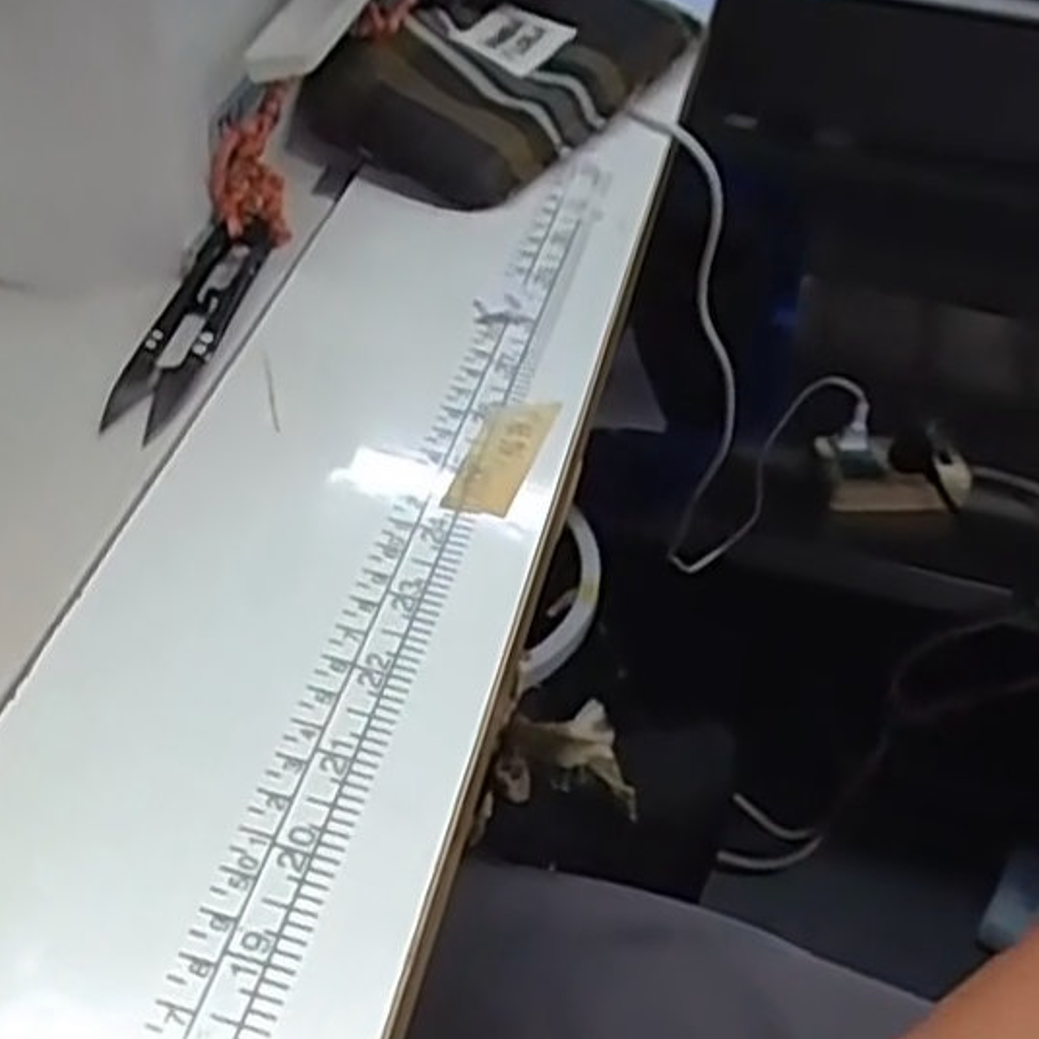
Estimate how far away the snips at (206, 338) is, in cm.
38.4
